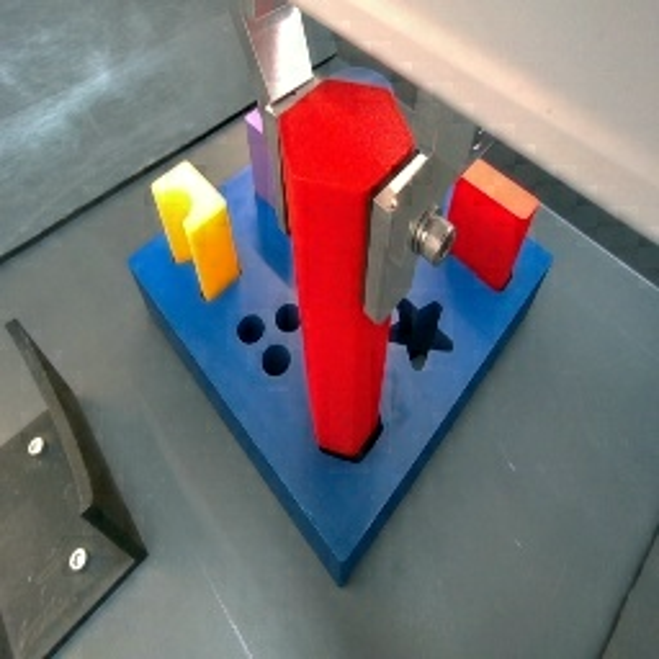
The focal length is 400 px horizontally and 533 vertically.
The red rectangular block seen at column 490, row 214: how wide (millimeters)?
50

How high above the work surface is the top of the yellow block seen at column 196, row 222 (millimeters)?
100

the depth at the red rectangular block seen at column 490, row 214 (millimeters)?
258

